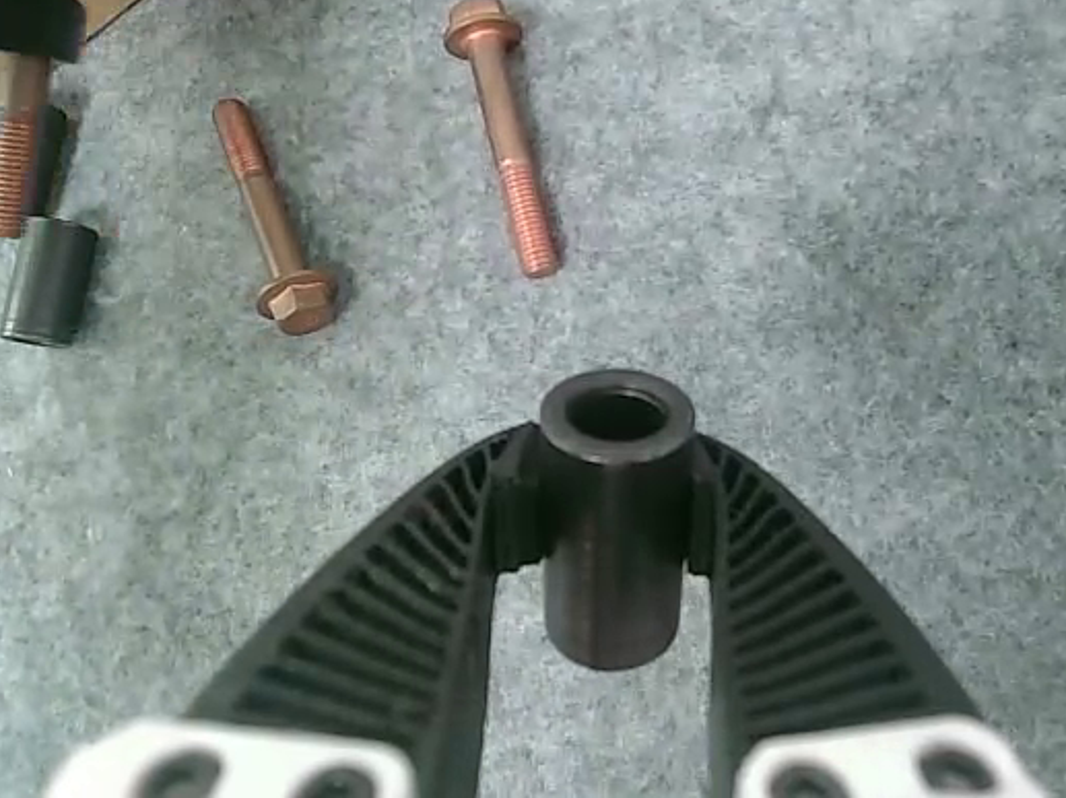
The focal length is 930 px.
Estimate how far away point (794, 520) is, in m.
0.110
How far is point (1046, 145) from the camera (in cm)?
21.6
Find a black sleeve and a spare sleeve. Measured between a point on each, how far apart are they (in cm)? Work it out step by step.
Black sleeve: pixel (611, 530), depth: about 11.7 cm
Spare sleeve: pixel (48, 279), depth: about 25.4 cm
Gap in the image plane: about 16.5 cm
Depth gap = 25.4 - 11.7 = 13.7 cm
Total distance = sqrt(gap in the image plane^2 + depth gap^2) = sqrt(16.5^2 + 13.7^2) = 21.4 cm
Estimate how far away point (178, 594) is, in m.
0.240
